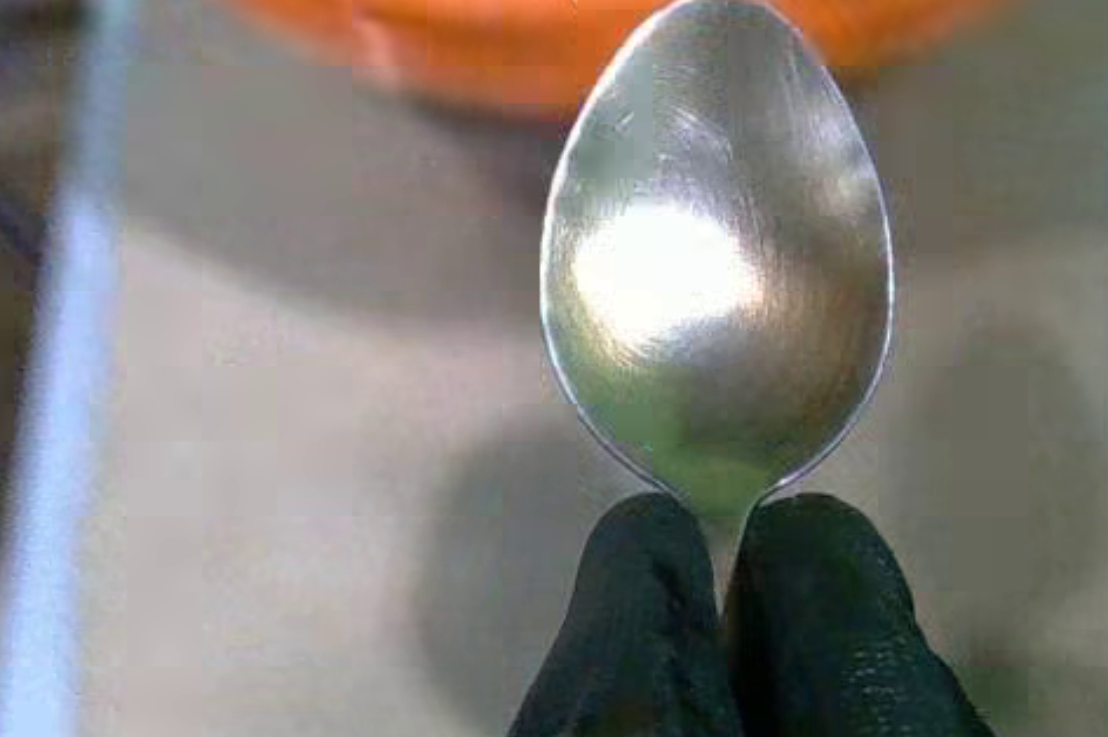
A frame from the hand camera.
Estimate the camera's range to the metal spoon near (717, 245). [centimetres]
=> 10.9 centimetres.
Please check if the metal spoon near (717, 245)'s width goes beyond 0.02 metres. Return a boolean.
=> True
